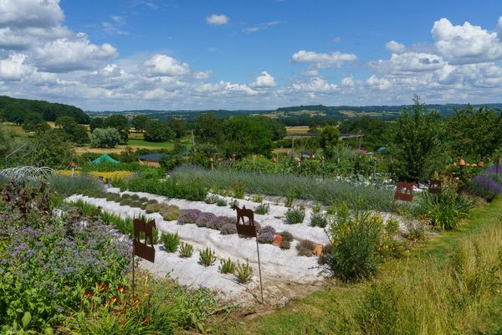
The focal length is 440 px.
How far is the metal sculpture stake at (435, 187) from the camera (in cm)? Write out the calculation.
Endpoints: (434, 179), (434, 194)
Physical span ≈ 30.6 cm
Span in pixels = 194 - 179 = 15 px
Distance from the camera = focal length · physical span / span in pixels = 440 · 30.6 / 15 = 897.6 cm
